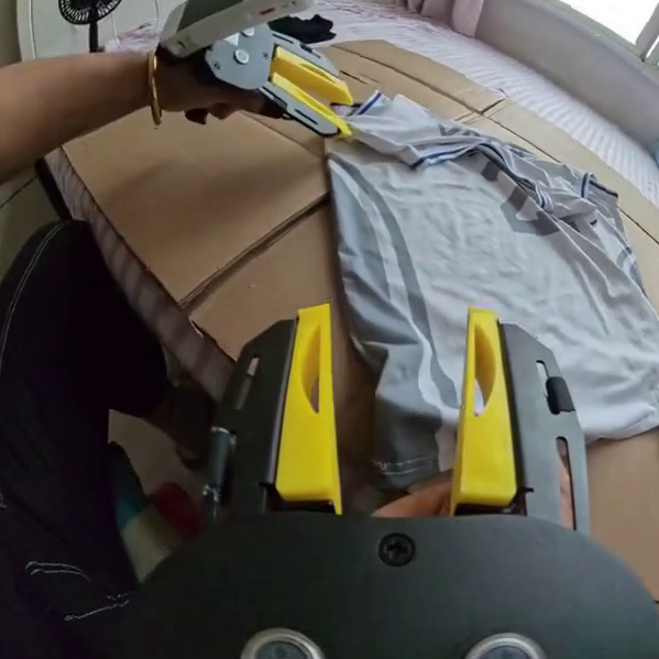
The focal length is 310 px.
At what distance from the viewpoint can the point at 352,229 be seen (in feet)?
1.201

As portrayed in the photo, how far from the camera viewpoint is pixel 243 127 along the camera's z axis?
0.442 m

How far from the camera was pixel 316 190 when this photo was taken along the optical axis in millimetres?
389

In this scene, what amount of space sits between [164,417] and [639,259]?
1170mm

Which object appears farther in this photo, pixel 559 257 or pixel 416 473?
pixel 559 257

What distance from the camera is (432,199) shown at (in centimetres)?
41.2

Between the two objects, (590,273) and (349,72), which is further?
(349,72)

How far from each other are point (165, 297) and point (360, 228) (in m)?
0.246

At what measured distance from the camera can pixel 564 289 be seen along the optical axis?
36.2cm

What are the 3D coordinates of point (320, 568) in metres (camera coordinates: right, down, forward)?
(-0.004, 0.041, 0.045)

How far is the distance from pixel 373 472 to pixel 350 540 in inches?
8.88

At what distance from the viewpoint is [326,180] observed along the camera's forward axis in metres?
0.400

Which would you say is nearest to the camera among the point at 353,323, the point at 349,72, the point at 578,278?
the point at 353,323

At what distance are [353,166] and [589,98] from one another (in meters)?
2.242

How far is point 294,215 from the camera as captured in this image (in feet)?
1.193

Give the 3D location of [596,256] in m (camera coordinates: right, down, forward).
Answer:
(0.478, -0.129, 0.409)

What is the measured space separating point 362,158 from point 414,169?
0.086 meters

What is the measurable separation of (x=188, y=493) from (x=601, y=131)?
2320 millimetres

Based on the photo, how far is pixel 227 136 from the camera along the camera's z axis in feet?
1.392

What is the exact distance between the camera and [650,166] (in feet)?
2.990

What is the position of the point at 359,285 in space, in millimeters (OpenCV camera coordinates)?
(31, -47, 327)

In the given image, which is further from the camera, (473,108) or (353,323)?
(473,108)

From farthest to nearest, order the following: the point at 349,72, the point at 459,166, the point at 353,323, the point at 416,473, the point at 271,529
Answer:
the point at 349,72 > the point at 459,166 > the point at 353,323 > the point at 416,473 > the point at 271,529
